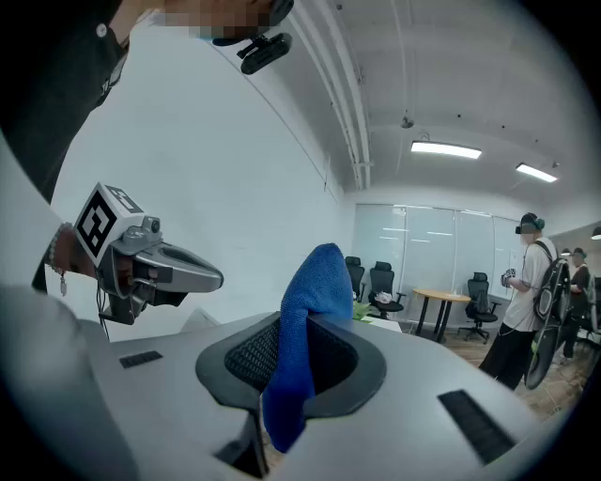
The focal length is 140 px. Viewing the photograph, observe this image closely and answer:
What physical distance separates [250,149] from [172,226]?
63.4 centimetres

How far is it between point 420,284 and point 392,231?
1.154 metres

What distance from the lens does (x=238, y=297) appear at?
2.617 feet

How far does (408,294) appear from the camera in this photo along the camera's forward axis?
223.6 centimetres

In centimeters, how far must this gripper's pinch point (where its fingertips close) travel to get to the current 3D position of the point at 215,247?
69.9

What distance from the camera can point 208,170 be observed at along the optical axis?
58.0cm

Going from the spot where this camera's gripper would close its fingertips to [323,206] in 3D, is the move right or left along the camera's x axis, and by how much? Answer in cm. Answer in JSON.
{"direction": "right", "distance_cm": 33.7}

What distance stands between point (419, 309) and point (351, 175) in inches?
124.21

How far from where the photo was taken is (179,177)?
47.2 cm

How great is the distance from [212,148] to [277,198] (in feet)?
1.879

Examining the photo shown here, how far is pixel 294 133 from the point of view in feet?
3.778

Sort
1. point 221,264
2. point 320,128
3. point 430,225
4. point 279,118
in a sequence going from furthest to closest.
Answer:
point 430,225, point 320,128, point 279,118, point 221,264

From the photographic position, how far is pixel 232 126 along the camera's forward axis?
636 mm

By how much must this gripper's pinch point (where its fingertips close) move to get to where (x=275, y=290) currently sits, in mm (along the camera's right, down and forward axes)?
(-191, 361, 1021)

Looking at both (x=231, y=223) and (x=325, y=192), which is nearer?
(x=231, y=223)

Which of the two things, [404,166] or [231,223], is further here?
[404,166]

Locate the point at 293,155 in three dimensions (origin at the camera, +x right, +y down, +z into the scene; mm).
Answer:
(-57, -776, 1184)

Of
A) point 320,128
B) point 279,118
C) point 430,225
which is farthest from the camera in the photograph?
point 430,225

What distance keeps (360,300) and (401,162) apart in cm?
302.3

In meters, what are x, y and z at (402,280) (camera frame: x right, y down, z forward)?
(1.968, 0.764, 2.331)

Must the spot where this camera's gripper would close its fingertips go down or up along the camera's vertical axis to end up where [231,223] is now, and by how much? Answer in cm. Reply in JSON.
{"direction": "up", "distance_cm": 14.9}

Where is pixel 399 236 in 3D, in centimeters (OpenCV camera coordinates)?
(196.8, -8.5, 247.0)

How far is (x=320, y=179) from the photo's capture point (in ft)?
5.820

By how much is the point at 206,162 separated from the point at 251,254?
58.1cm

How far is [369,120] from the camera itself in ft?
6.297

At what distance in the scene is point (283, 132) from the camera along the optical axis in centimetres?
102.1

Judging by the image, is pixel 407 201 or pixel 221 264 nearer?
pixel 221 264
